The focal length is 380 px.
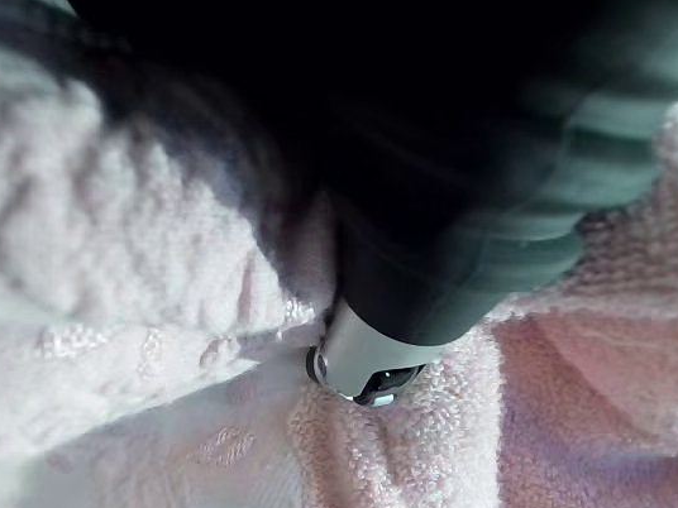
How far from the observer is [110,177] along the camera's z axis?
0.218 feet

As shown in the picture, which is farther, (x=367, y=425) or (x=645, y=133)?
(x=367, y=425)

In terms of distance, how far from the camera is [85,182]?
0.064m

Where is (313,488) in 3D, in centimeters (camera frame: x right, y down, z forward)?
(-0.7, 6.5, 10.4)

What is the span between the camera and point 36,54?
0.217 feet

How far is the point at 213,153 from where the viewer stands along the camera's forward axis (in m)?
0.075

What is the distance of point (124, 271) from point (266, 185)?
0.031 m

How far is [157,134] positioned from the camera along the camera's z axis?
71 mm

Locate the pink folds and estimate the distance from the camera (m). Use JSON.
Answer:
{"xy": [113, 329], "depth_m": 0.081}

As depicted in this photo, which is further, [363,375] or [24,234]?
[363,375]

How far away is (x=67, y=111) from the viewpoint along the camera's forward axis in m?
0.064

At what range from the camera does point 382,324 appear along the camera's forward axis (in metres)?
0.070

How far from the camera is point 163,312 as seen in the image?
7.5cm

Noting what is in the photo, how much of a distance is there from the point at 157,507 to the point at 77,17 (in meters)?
0.124

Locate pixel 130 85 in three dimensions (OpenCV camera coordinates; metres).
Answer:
(-0.039, -0.032, 0.072)

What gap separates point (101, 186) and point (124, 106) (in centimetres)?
1.6
